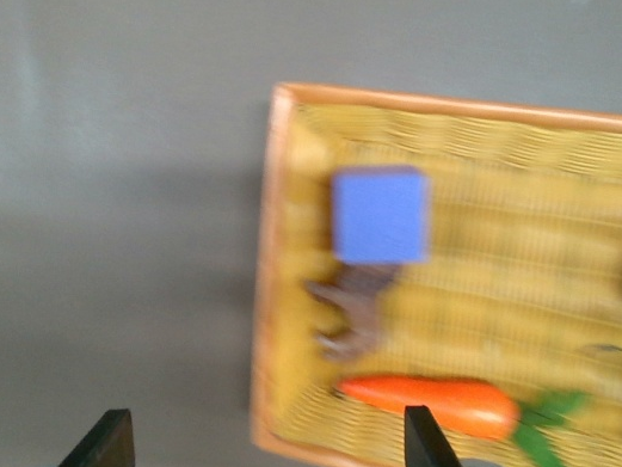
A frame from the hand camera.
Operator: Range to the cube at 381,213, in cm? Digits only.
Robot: 31.8
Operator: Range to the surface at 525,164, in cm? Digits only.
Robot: 35.3
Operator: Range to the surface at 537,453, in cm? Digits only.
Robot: 36.3
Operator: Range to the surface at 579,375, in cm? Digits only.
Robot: 38.0
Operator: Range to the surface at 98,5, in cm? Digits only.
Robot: 39.1
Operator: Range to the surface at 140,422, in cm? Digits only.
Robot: 45.0
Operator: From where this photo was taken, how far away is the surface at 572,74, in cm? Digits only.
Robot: 34.5
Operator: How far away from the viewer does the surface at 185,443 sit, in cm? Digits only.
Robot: 44.6
